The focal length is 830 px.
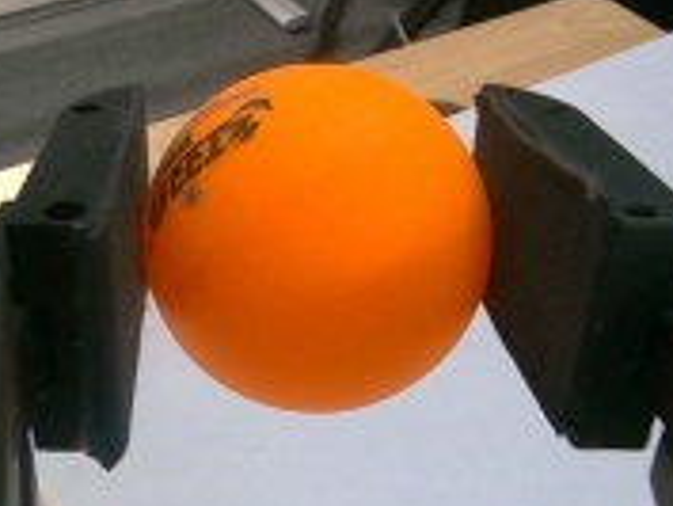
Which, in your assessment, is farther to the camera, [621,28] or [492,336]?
[621,28]

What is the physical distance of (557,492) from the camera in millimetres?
345

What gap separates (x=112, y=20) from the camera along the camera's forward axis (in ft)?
6.036

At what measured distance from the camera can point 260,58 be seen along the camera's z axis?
1.809 meters

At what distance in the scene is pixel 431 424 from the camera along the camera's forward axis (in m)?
0.359

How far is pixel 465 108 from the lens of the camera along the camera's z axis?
576 mm

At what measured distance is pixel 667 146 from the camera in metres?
0.535

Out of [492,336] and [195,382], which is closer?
[195,382]

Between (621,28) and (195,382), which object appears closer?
(195,382)

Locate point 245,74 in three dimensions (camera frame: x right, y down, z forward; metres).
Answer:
(-0.199, -0.387, 1.762)

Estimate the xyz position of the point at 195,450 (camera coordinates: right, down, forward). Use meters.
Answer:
(-0.057, 0.080, 0.333)

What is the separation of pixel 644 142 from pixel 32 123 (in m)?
1.281

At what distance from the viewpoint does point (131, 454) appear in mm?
327

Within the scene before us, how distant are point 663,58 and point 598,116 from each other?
10.7 cm

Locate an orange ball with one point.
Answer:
(321, 233)

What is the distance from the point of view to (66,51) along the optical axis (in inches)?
68.09

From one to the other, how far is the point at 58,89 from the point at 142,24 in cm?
31.6

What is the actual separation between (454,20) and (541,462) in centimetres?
159.2
